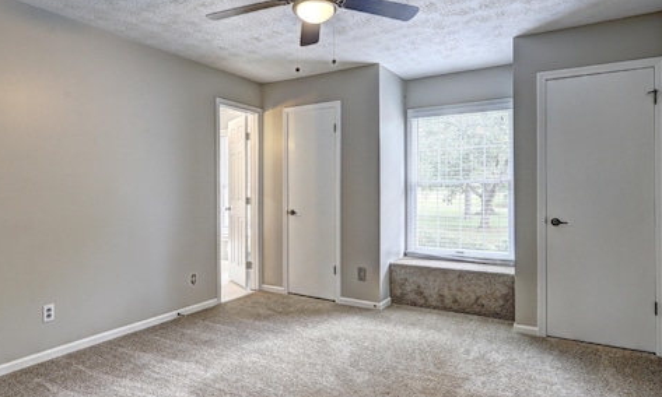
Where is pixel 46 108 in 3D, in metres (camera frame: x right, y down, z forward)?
(-2.01, -0.64, 2.88)

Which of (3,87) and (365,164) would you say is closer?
(3,87)

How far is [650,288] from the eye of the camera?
3192 mm

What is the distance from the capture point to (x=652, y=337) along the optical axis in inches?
126

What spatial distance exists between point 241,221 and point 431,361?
2896mm

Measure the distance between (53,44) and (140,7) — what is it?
697 mm

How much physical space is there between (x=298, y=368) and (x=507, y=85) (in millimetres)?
3405

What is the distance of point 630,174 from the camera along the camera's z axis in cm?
321

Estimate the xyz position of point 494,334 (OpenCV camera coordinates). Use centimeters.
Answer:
(134, 112, 359)

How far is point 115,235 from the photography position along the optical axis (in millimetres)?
3379

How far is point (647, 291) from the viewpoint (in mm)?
3197

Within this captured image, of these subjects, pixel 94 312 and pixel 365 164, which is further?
pixel 365 164

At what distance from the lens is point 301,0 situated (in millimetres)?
2211

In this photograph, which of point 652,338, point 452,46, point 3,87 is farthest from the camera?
point 452,46

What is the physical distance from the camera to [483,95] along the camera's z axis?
14.7ft

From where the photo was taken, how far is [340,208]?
4531 millimetres

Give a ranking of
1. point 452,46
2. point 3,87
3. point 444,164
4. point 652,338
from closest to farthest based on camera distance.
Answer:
point 3,87 < point 652,338 < point 452,46 < point 444,164

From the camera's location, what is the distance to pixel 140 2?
9.18ft

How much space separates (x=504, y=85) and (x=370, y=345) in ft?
9.58

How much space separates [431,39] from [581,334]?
265cm

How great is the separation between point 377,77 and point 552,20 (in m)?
1.59

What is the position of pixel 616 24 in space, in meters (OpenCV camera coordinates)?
(2.11, -1.30, 3.27)
